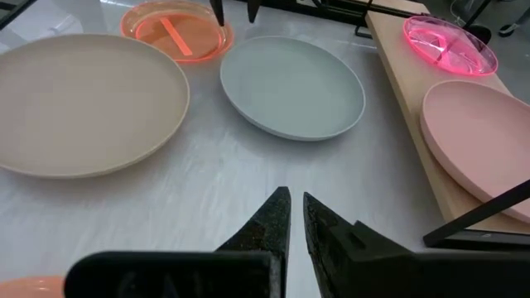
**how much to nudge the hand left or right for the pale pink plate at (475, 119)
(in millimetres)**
251 millimetres to the right.

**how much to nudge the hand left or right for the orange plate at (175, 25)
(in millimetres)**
146 millimetres to the left.

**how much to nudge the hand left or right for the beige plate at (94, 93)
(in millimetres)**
198 millimetres to the left.

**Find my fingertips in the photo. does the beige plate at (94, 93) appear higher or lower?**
Higher.

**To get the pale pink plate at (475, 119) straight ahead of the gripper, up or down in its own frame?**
Down.

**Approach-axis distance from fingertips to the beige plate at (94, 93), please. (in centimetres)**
20.0 centimetres.

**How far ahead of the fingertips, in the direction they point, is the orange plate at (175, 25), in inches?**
13.7 inches.

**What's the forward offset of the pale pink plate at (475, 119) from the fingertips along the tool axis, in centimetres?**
23.0 centimetres.

